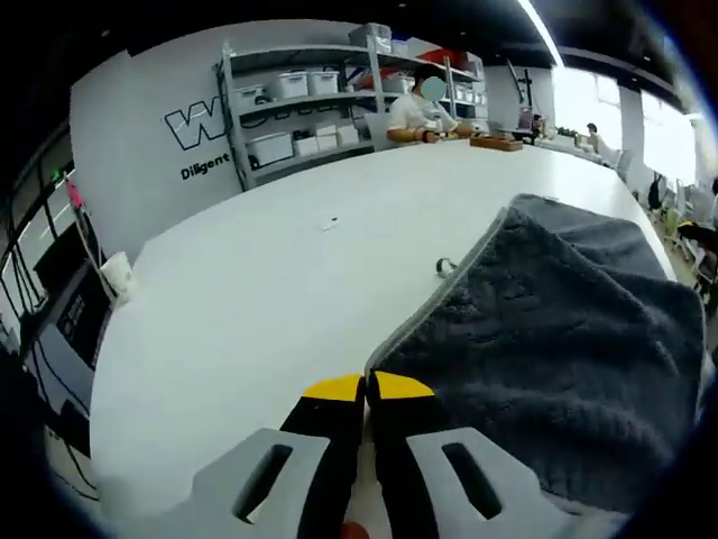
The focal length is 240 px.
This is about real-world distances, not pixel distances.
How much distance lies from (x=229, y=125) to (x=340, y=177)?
202.9cm

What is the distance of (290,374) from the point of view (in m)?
0.162

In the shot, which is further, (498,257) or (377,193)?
(377,193)

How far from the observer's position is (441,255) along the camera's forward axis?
26.1 cm

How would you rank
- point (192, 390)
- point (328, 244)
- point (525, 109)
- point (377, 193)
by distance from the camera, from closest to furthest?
point (192, 390) → point (328, 244) → point (377, 193) → point (525, 109)

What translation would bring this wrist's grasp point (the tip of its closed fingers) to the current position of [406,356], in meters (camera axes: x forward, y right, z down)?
(0.026, 0.031, 0.007)

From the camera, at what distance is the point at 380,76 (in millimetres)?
2513

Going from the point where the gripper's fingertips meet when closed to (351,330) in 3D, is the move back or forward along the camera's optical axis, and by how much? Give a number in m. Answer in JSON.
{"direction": "forward", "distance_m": 0.068}

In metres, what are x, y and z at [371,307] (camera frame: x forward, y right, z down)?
(0.212, 0.007, 0.033)

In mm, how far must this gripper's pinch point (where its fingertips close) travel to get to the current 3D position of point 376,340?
57

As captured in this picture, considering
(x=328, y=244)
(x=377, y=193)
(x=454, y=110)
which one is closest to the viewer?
(x=328, y=244)

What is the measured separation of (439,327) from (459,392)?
0.184 ft

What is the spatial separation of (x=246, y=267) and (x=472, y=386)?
304 mm

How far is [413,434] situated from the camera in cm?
6.4

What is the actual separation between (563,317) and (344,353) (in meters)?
0.184

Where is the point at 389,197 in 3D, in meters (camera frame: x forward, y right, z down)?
(0.453, 0.051, -0.144)

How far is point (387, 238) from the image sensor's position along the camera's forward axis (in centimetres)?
31.1

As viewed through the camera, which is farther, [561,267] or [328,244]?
[328,244]

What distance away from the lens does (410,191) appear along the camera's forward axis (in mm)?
470

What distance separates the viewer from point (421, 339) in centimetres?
16.1

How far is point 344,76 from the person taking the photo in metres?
2.289

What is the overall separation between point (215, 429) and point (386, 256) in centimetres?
24.5

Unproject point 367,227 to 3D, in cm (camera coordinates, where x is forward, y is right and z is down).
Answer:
(34.8, 0.5, -6.3)

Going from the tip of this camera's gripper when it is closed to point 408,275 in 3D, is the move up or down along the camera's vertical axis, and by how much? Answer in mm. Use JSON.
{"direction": "up", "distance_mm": 45}

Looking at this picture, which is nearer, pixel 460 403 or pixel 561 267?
pixel 460 403

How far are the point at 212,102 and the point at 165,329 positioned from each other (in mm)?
2511

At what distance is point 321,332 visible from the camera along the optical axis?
0.194 m
